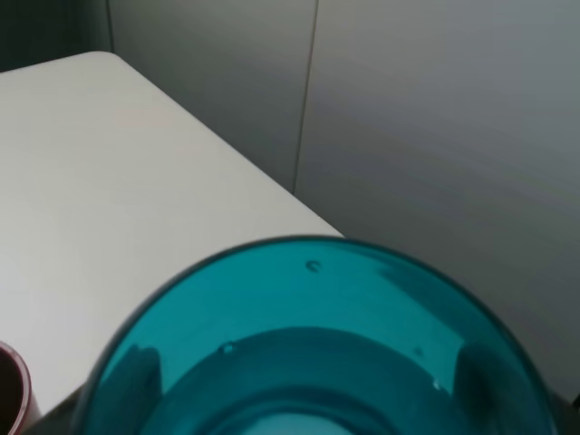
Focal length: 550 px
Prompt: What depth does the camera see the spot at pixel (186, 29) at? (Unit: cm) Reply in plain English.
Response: The spot at pixel (186, 29) appears at a camera distance of 69.9 cm.

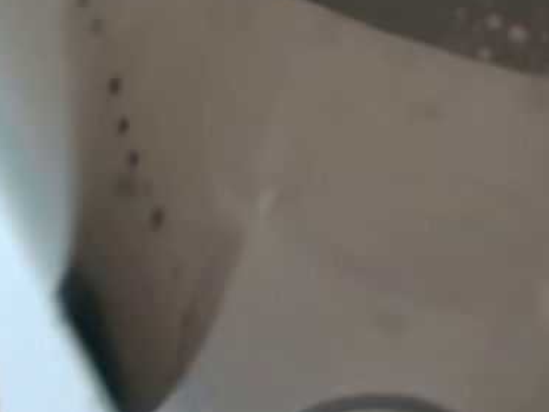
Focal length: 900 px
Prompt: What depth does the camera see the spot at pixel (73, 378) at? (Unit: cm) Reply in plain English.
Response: The spot at pixel (73, 378) appears at a camera distance of 20.2 cm.

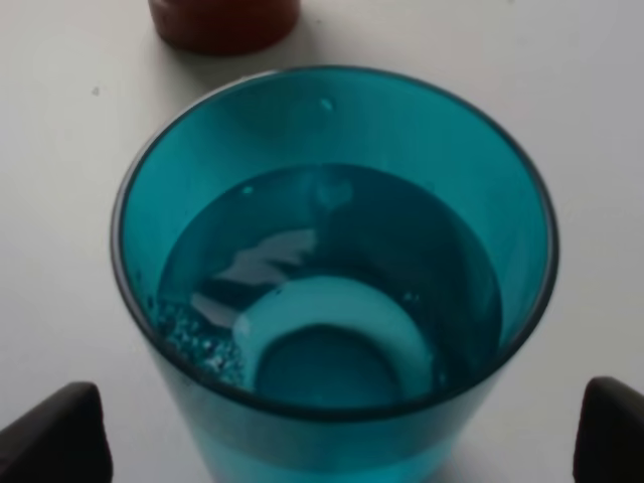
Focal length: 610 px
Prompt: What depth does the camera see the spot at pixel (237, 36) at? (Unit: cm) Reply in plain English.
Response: The spot at pixel (237, 36) appears at a camera distance of 26.7 cm.

